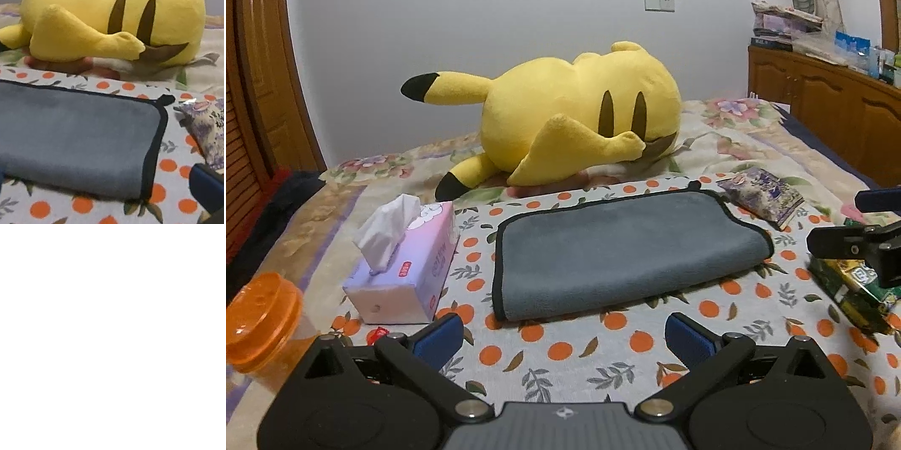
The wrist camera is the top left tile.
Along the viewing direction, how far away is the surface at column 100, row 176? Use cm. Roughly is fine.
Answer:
28
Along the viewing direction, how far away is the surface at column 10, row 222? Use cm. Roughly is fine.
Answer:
25
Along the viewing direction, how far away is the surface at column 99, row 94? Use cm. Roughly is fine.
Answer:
43
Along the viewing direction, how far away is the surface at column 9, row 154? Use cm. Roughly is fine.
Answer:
30
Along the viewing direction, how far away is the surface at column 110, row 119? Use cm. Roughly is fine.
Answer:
38
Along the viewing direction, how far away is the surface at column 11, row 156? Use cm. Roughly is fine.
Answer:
30
